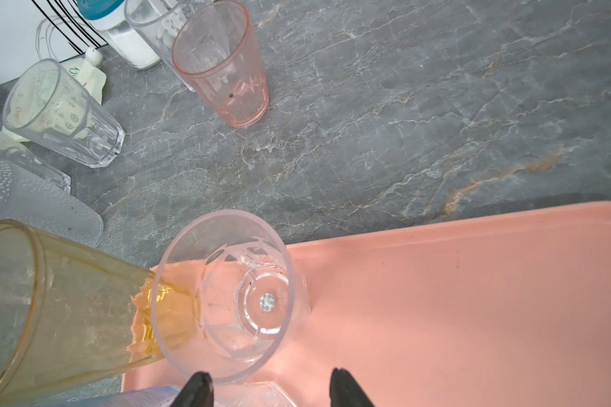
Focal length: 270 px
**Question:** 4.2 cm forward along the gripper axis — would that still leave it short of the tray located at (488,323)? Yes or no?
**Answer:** yes

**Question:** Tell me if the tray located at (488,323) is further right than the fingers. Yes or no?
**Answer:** yes

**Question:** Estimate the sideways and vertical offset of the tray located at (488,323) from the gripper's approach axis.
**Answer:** 14.1 cm to the right; 3.8 cm down

